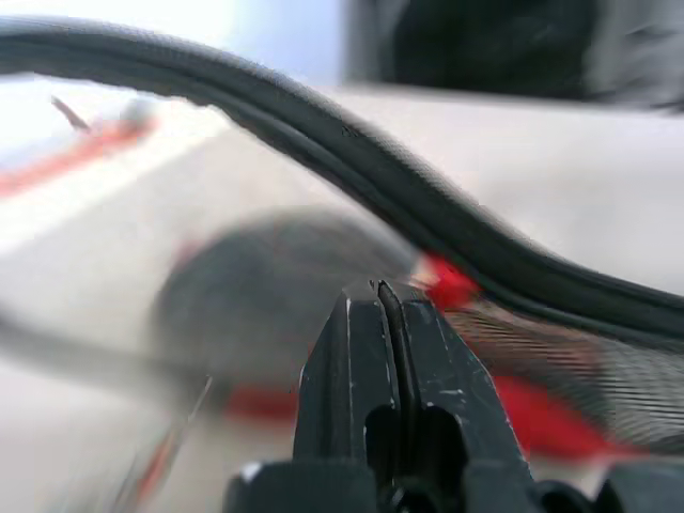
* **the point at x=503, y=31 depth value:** 79.6cm
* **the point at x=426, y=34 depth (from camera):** 83.3cm
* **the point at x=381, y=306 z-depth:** 7.7cm
